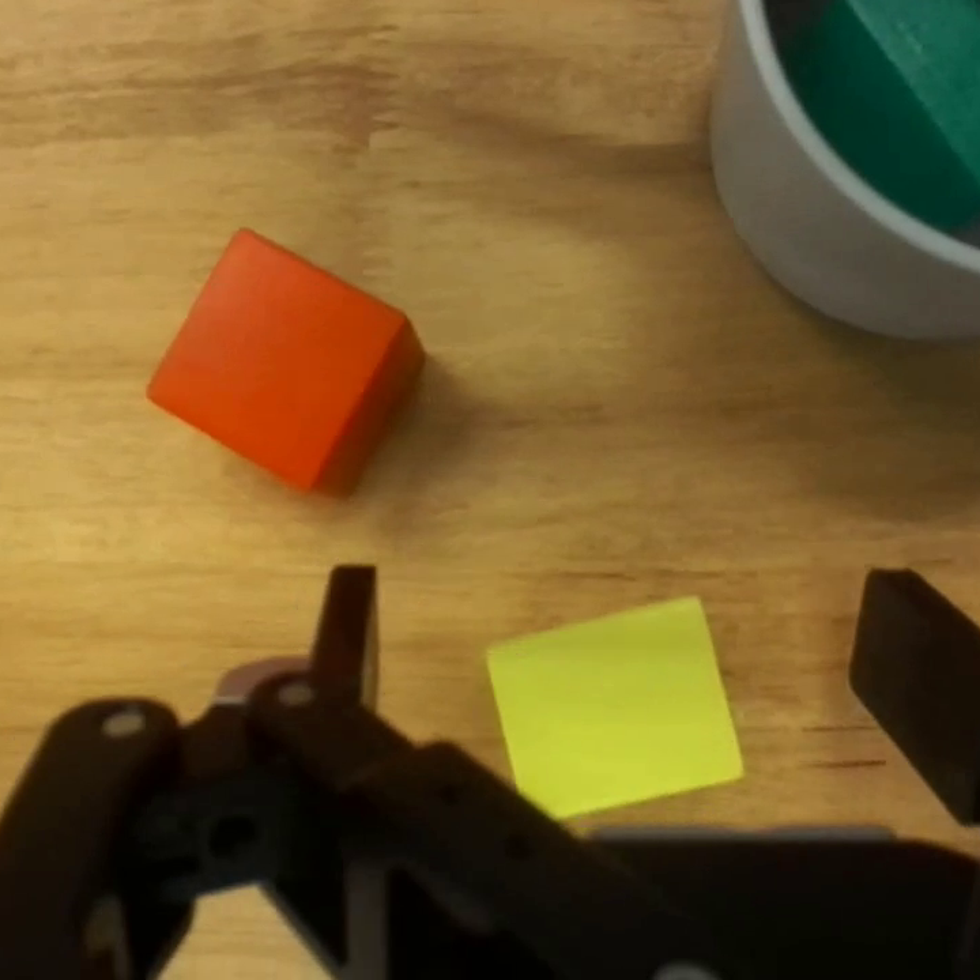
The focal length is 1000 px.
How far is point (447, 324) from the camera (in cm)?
18.6
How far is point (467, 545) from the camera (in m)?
0.18
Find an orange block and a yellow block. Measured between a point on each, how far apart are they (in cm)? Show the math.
Orange block: at (289, 361), depth ≈ 15.9 cm
Yellow block: at (615, 708), depth ≈ 15.1 cm
Gap across the image ≈ 7.4 cm
Depth gap = 15.9 − 15.1 = 0.8 cm
Total distance = √(gap across the image² + depth gap²) = √(7.4² + 0.8²) = 7.4 cm
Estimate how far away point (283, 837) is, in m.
0.12
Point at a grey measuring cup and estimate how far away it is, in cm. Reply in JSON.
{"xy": [863, 260], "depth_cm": 13.9}
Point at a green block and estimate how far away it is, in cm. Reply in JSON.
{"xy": [946, 109], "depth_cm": 14.0}
